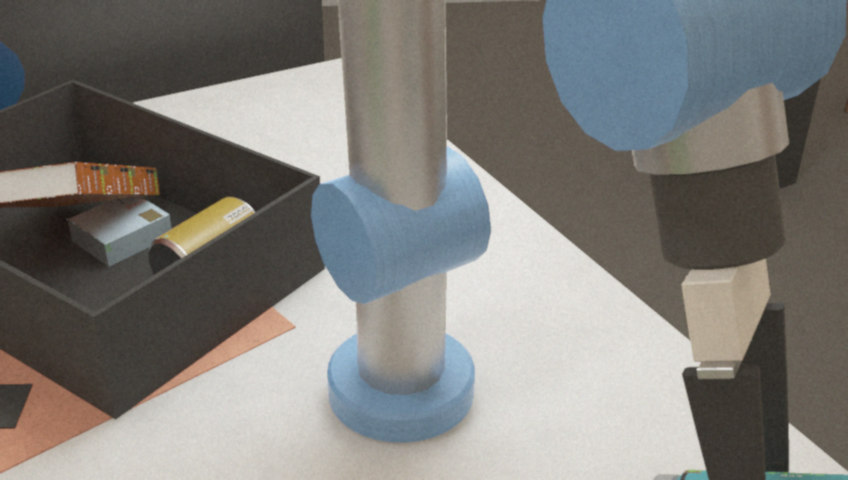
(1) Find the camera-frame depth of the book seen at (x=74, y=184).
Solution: around 41.3 in
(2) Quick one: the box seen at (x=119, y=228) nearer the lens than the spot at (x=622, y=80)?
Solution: nope
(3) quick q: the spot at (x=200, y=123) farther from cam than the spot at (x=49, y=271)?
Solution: yep
